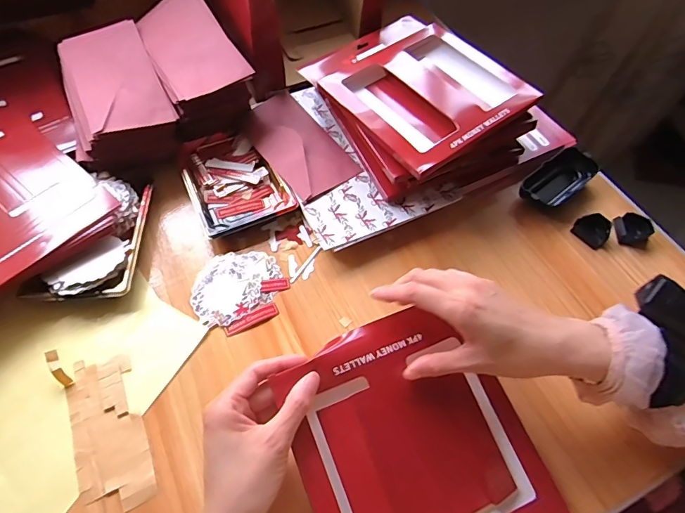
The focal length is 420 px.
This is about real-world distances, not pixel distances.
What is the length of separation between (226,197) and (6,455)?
33.2 centimetres

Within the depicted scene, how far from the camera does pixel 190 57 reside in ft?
1.744

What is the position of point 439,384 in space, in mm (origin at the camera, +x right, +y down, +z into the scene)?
(87, 115, 376)

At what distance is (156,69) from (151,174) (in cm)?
13.4

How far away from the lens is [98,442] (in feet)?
1.252

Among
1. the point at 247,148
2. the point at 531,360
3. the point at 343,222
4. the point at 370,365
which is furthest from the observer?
the point at 247,148

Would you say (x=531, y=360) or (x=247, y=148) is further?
(x=247, y=148)

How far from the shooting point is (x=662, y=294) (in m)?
0.330

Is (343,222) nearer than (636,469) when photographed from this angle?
No

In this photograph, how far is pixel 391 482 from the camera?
1.115 feet

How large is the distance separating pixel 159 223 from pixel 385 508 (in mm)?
391

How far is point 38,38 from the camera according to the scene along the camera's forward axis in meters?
0.615

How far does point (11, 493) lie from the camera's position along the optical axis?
35.9 centimetres

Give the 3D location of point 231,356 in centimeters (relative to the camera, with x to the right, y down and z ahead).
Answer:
(-11.3, 10.1, 42.5)

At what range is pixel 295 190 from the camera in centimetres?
50.9

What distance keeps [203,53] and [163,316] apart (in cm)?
33.1

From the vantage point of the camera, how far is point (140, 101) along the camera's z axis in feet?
1.668

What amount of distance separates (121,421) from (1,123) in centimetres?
42.7

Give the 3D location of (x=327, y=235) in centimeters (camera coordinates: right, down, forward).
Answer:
(-1.7, -2.3, 47.4)

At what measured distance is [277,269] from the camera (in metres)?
0.479

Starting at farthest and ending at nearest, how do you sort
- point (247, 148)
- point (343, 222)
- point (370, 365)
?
point (247, 148) > point (343, 222) > point (370, 365)

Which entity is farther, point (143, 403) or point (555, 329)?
point (143, 403)

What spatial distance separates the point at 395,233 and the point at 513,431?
0.240 m
